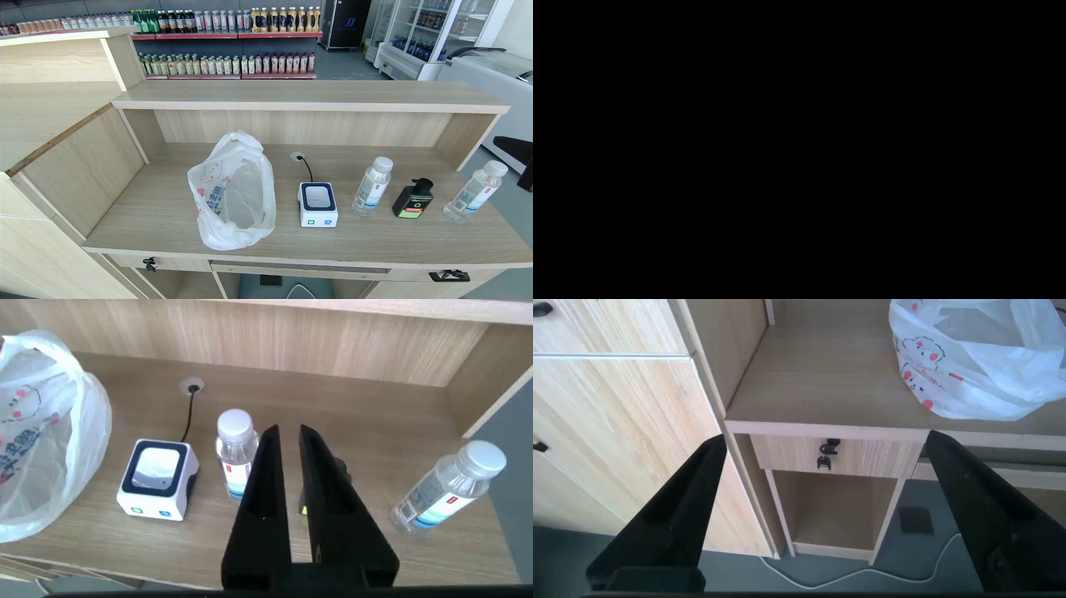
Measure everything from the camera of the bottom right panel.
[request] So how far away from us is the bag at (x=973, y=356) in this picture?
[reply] 34.6 cm
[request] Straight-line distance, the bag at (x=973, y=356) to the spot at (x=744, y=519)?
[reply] 59.4 cm
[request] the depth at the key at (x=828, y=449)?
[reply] 45.8 cm
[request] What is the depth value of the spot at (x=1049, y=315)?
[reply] 41.4 cm
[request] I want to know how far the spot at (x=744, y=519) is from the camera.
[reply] 71.1 cm
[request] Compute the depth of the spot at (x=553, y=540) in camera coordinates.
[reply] 101.4 cm
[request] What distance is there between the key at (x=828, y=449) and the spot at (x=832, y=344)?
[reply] 24.3 cm
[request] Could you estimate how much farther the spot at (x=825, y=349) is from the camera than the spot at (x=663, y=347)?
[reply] 19.8 cm
